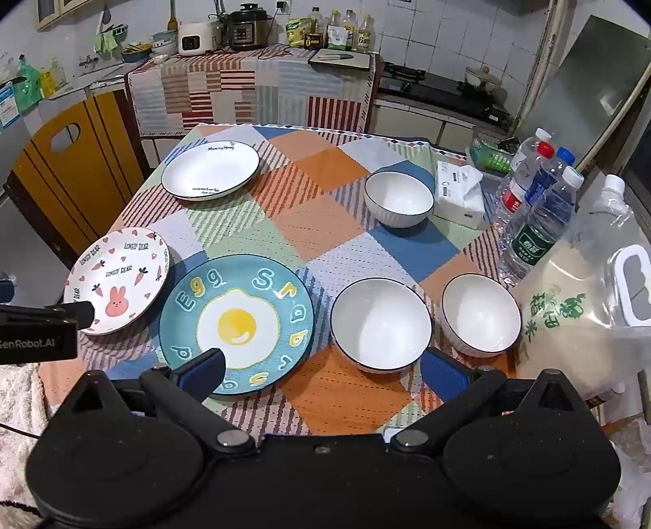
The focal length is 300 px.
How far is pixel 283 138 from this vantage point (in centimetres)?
68.3

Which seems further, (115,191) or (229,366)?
(115,191)

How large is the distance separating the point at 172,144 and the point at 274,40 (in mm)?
887

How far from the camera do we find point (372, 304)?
394 mm

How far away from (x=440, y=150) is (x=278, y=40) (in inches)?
54.18

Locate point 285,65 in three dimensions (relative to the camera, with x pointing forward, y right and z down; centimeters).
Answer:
(115.2, -17.6, -101.2)

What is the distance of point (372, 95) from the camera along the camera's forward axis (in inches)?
48.72

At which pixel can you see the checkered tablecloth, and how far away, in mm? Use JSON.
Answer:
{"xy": [325, 228], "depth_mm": 511}

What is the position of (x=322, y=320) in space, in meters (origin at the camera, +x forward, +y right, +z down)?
(0.409, -0.001, 0.053)

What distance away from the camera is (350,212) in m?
0.538

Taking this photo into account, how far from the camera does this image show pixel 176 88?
1254 millimetres

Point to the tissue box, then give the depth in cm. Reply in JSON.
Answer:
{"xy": [459, 195], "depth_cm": 51.2}

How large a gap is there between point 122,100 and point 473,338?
3.140ft

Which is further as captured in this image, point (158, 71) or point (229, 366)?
point (158, 71)

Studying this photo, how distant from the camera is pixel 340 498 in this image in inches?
1.63

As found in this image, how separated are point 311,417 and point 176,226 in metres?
0.395

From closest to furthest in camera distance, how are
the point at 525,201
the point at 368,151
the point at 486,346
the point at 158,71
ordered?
the point at 486,346 < the point at 525,201 < the point at 368,151 < the point at 158,71

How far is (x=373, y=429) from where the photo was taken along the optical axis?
0.322m

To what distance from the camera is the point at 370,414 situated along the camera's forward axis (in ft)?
1.097
